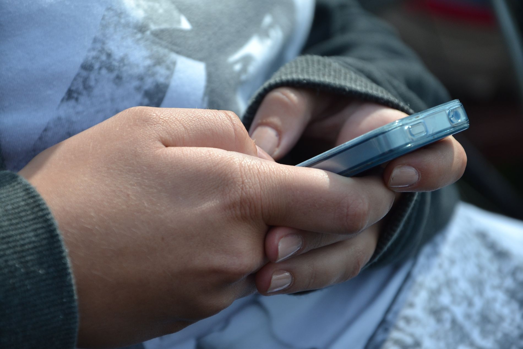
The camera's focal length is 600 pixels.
**Question:** So how far away from us is the smartphone at (392, 140) in this picture?
**Answer:** 0.249 m

**Question:** What's the depth of the surface at (167, 241) in this frame?
**Answer:** 0.244 m

**Question:** Which is the far one, the surface at (235, 100) or the surface at (7, 200)?
**Answer:** the surface at (235, 100)

